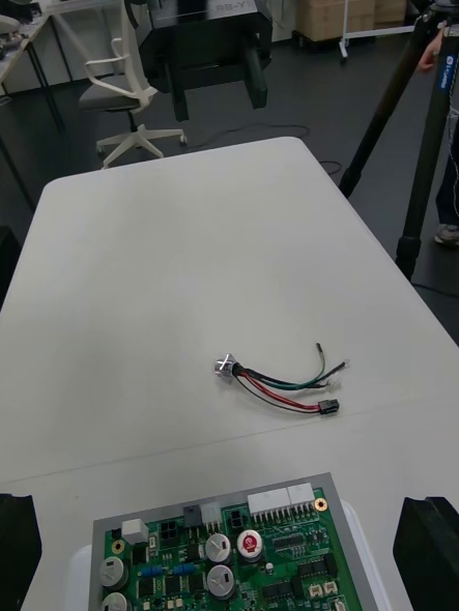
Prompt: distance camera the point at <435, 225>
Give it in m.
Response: 2.09

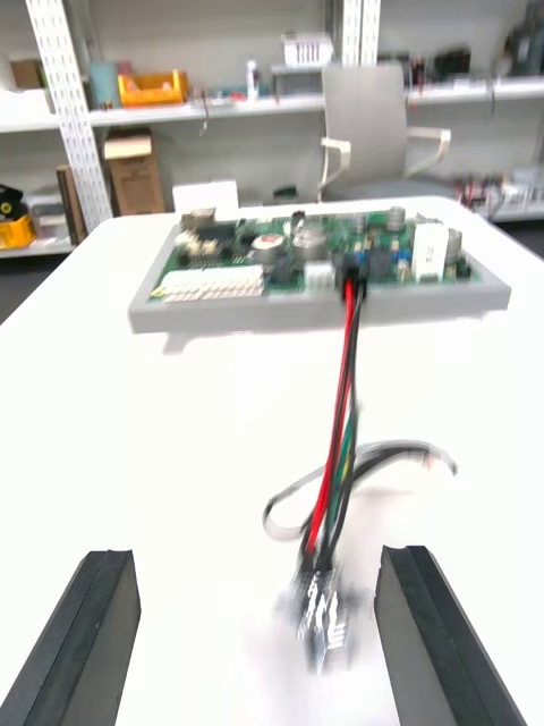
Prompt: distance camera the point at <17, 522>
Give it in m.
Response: 0.29

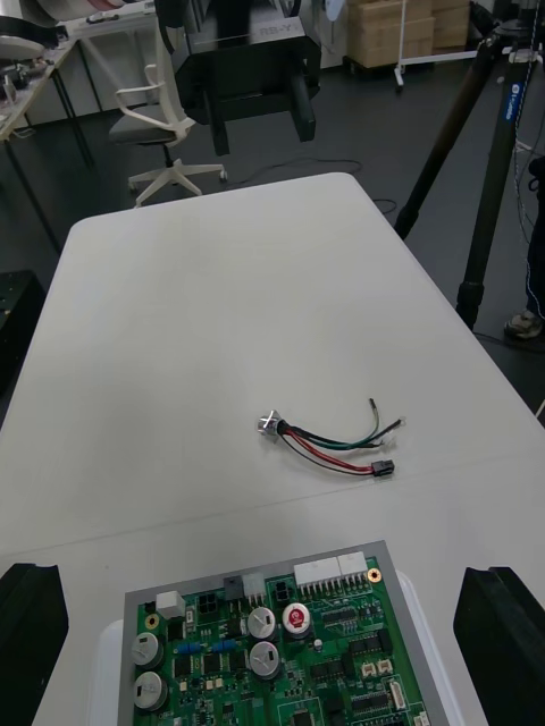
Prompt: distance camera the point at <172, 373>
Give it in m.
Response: 0.69

